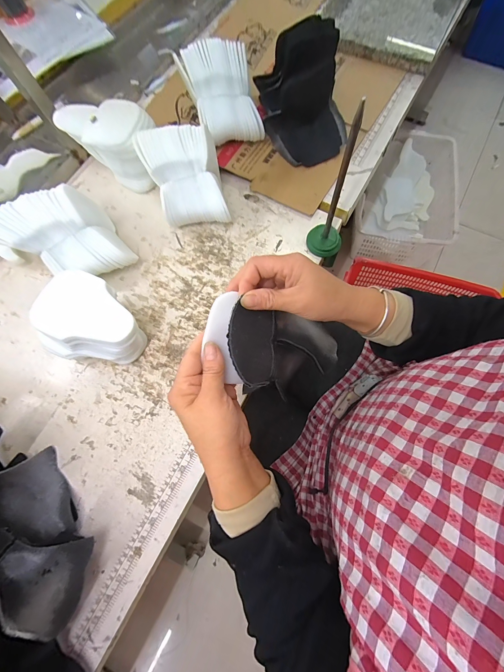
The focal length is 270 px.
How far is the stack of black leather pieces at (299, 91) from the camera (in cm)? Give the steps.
Opposite edges: (299, 21), (309, 167)
Actual size ≈ 27.6 cm
Apparent size = √((309 - 299)² + (167 - 21)²) = 146 px
Depth = focal length · actual size / apparent size = 270 · 27.6 / 146 = 51.0 cm
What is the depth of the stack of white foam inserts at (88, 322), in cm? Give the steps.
Opposite edges: (30, 322), (137, 322)
Actual size ≈ 16.9 cm
Apparent size = 137 - 30 = 107 px
Depth = focal length · actual size / apparent size = 270 · 16.9 / 107 = 42.6 cm
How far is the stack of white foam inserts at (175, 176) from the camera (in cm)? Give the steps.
Opposite edges: (167, 125), (190, 225)
Actual size ≈ 18.0 cm
Apparent size = √((190 - 167)² + (225 - 125)²) = 103 px
Depth = focal length · actual size / apparent size = 270 · 18.0 / 103 = 47.2 cm
